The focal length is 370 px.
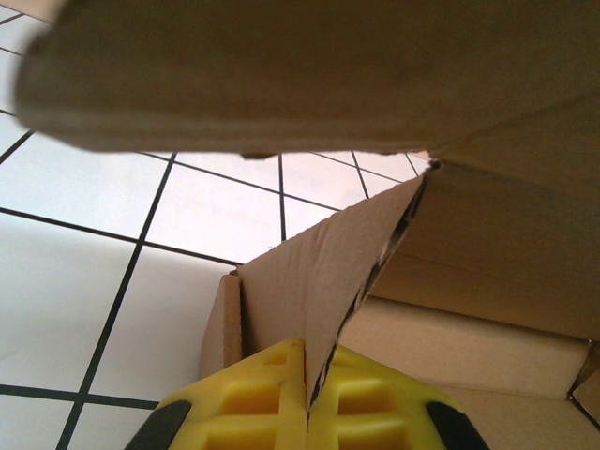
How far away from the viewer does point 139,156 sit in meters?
0.30

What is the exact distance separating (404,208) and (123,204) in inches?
9.26

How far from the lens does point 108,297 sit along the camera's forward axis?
0.658 ft

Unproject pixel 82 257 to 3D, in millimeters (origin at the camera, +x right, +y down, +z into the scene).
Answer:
(-125, 17, 213)

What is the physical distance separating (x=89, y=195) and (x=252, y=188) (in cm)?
13.0

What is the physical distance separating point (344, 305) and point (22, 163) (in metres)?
0.27

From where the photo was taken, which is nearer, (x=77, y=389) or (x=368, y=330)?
(x=77, y=389)

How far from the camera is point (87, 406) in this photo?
160 mm

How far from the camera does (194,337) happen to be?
0.668 feet

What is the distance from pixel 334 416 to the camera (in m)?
0.06

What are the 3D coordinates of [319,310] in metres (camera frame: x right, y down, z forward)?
(0.005, 0.019, 0.083)

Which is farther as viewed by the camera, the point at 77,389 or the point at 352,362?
the point at 77,389

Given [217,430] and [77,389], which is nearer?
[217,430]

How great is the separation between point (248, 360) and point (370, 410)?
27mm

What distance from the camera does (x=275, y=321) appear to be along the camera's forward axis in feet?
0.38

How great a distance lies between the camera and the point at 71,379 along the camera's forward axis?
0.17 metres

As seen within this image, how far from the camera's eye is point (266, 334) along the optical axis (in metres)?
0.12

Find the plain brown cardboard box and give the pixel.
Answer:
[487, 244]
